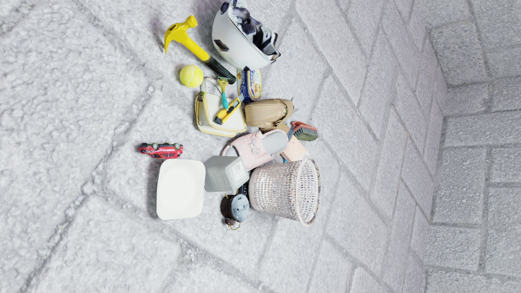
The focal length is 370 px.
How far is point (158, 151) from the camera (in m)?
0.954
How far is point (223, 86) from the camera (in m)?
1.108
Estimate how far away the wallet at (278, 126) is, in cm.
134.5
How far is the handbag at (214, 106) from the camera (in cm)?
114.6
